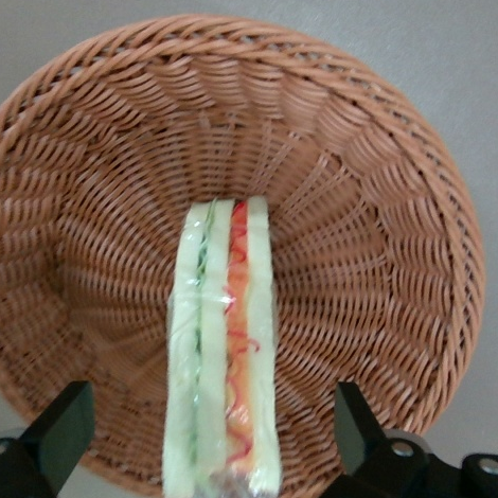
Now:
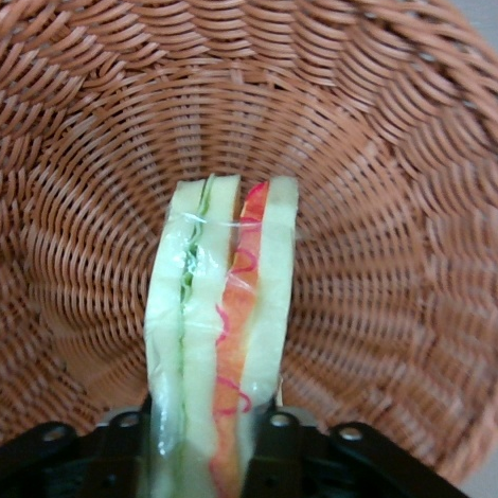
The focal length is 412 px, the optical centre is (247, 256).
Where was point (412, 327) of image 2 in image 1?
[383, 299]
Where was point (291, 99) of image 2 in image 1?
[251, 132]
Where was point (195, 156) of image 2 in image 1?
[183, 189]
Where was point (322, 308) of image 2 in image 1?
[307, 295]
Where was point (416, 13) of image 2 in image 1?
[325, 65]
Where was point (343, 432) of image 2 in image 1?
on the gripper
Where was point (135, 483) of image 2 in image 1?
on the gripper
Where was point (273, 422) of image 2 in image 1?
on the gripper
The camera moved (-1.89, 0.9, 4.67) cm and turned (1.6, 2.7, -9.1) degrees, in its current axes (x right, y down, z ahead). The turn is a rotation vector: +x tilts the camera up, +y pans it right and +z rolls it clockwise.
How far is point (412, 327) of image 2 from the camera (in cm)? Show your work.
Same point in image 1: (383, 299)
Lens distortion: small
Corrected for the turn = (383, 299) rotated by (-1.6, -2.7, 9.1) degrees = (353, 329)
Shift in x = 353 − 412 = -59 px
Pixels from centre = 353 − 247 = 106 px
Depth = (focal length × move right − pixels from centre × move ahead) / shift = (412 × (-1.89) − 106 × 4.67) / (-59) = (-778.68 − 495.02) / (-59) = -1273.7 / (-59) = 21.6 cm
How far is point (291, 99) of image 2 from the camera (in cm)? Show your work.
Same point in image 1: (251, 132)
Lens distortion: small
Corrected for the turn = (251, 132) rotated by (-1.6, -2.7, 9.1) degrees = (250, 145)
Shift in y = 145 − 99 = 46 px
Pixels from centre = 145 − 256 = -111 px
Depth = (focal length × move down − pixels from centre × move ahead) / shift = (412 × 0.9 − (-111) × 4.67) / 46 = (370.8 − (-518.37)) / 46 = 889.17 / 46 = 19.3 cm
